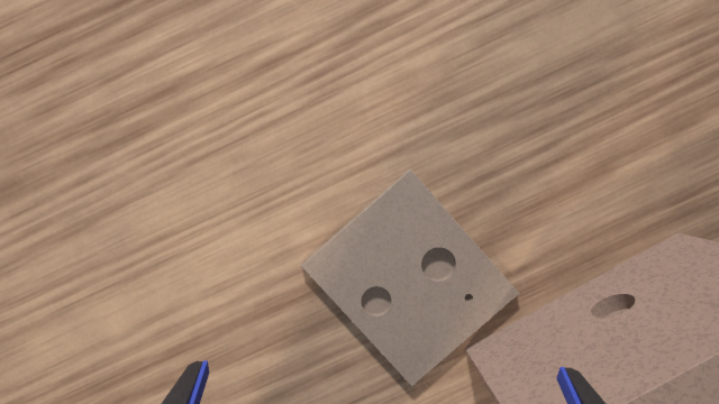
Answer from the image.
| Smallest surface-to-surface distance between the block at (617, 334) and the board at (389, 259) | 0.8 cm |
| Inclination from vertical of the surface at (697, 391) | 90 deg |
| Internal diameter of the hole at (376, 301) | 2.2 cm |
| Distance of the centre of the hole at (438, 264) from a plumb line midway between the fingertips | 6.4 cm |
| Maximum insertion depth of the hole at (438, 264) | 0.7 cm |
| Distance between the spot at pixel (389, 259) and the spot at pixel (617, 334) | 15.0 cm |
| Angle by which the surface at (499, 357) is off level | 90 deg |
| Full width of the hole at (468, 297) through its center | 0.6 cm |
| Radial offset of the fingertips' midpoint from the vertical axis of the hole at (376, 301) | 5.5 cm |
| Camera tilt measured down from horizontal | 85 deg |
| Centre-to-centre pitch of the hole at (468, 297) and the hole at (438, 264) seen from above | 3.3 cm |
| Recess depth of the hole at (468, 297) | 0.5 cm |
